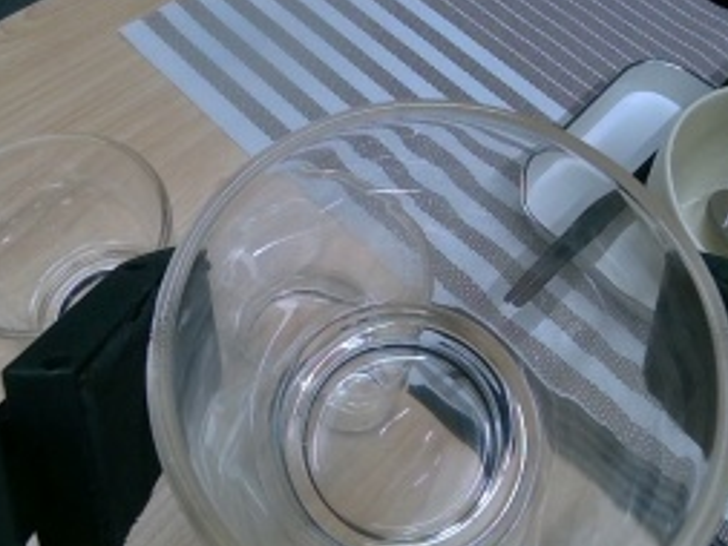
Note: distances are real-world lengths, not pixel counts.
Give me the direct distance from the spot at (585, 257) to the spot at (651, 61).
They're about 30.6 centimetres apart.
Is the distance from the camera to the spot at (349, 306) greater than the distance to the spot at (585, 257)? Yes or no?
yes
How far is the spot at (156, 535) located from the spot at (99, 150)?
Roughly 14.3 centimetres.
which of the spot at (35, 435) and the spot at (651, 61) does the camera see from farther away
The spot at (651, 61) sits farther back.
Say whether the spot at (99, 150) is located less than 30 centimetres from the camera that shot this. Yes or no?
yes
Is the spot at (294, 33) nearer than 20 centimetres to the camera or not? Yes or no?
no
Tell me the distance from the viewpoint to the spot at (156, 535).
I'd say 23.7 centimetres.
